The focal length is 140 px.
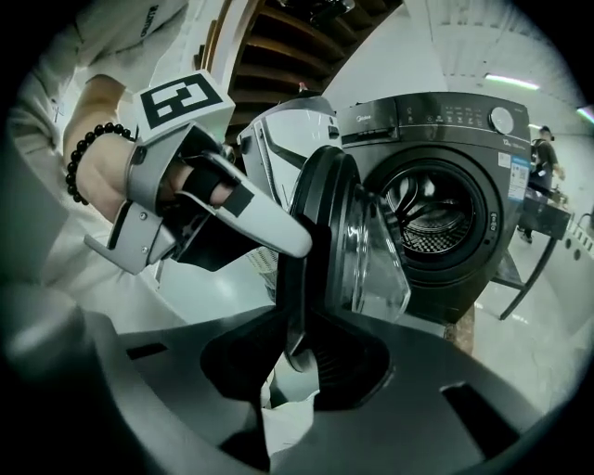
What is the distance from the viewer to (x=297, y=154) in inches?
27.02

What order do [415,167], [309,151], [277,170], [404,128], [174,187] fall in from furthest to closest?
[277,170] → [309,151] → [415,167] → [404,128] → [174,187]

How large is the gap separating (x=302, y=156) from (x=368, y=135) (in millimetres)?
407

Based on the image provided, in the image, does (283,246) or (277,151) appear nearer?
(283,246)

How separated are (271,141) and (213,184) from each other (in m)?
0.83

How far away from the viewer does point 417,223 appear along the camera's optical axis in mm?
713

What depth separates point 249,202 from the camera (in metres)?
0.09

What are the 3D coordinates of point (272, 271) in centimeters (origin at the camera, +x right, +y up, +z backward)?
(-12.9, -16.4, -63.8)

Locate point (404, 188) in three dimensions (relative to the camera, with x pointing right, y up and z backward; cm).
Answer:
(60.6, 27.8, -67.8)

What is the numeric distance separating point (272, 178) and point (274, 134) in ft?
0.88

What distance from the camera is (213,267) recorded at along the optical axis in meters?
0.13

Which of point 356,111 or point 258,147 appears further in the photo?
point 258,147

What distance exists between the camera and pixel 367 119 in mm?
324

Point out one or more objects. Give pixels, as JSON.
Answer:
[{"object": "dark grey front-loading washing machine", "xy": [464, 121]}]

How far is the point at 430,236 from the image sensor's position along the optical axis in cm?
64.7

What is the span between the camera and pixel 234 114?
3.677 ft

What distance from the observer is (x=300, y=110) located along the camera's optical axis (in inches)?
22.67

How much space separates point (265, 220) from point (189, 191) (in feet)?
0.17
